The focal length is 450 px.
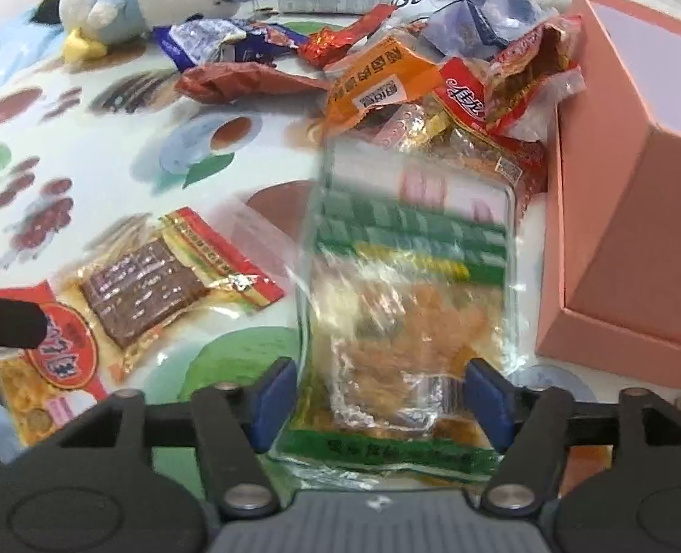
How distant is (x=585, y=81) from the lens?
205 mm

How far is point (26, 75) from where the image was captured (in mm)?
419

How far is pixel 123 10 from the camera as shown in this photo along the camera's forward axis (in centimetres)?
38.9

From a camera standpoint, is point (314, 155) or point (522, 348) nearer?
point (522, 348)

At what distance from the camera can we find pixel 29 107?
14.15 inches

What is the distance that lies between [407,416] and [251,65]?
0.290 metres

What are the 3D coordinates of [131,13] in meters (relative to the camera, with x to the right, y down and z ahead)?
(-0.239, -0.286, 0.396)

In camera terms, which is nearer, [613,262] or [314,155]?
[613,262]

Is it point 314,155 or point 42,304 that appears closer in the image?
point 42,304

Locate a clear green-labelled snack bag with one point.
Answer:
(410, 297)

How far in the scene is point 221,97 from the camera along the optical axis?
0.338 m

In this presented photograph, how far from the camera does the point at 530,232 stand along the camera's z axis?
0.248m

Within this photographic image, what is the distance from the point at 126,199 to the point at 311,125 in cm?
14.6

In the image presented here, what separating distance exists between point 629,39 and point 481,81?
0.193m

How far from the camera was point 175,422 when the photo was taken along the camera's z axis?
0.086 m

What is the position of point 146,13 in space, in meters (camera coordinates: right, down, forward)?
(-0.221, -0.284, 0.399)

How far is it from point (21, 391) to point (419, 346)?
17.3 cm

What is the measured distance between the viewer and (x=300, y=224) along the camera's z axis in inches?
9.70
